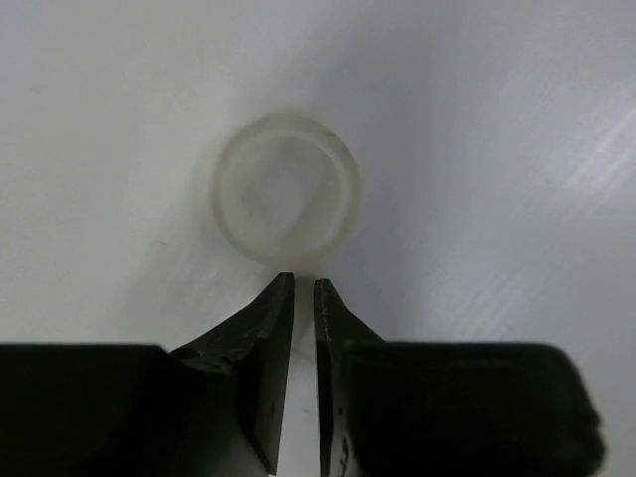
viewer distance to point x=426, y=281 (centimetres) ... 15.0
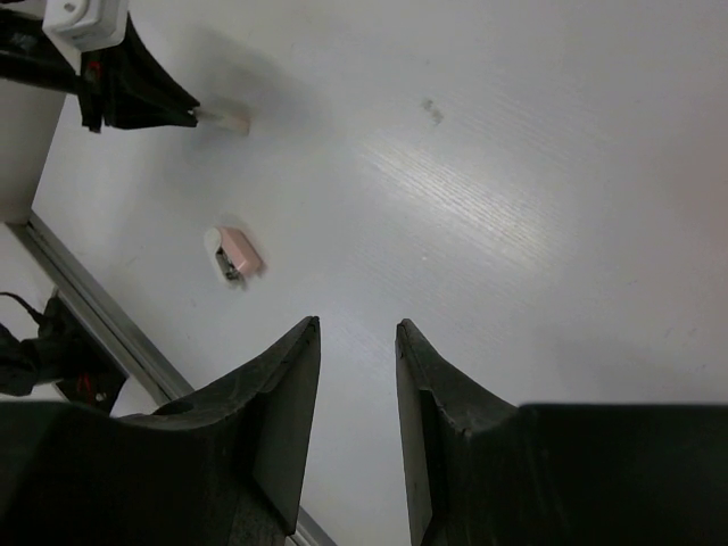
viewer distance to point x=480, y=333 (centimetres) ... 35.4
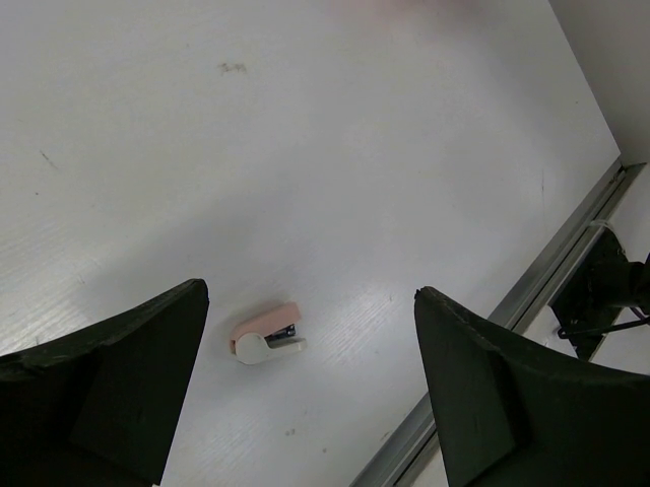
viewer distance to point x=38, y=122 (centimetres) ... 29.2
